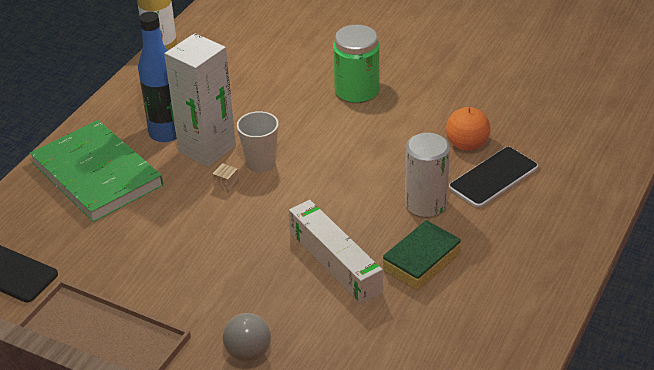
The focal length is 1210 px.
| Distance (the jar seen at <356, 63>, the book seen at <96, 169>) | 0.47 m |
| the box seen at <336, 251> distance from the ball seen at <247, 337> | 0.21 m |
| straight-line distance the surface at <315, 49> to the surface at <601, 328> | 1.10 m |
